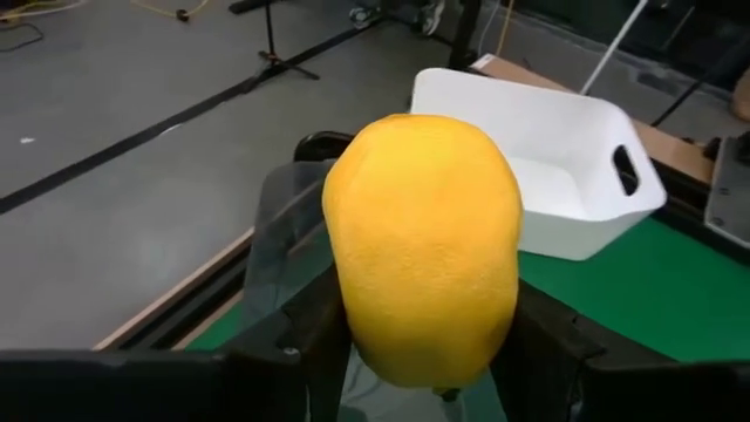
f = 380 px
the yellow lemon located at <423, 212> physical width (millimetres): 38
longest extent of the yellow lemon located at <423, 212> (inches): 2.4
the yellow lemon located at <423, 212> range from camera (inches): 2.9
